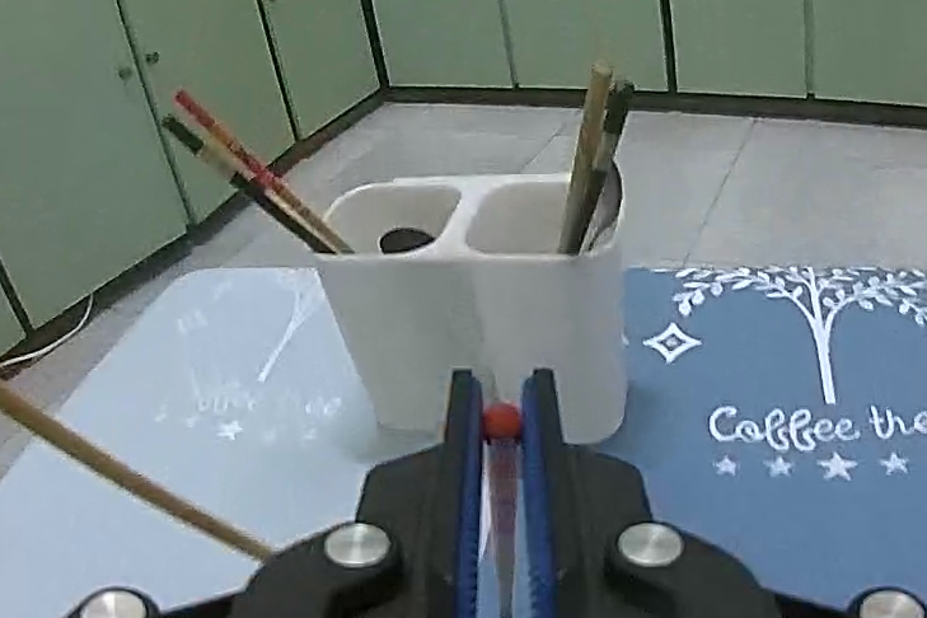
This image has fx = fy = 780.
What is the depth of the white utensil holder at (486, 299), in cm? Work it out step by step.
Physical span ≈ 14.2 cm
Edges: (332, 309), (621, 309)
Span in the image = 621 - 332 = 289 px
Distance from the camera = focal length · physical span / span in the image = 780 · 14.2 / 289 = 38.3 cm
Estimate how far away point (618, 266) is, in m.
0.35
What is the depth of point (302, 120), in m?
2.13
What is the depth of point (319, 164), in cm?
212.2
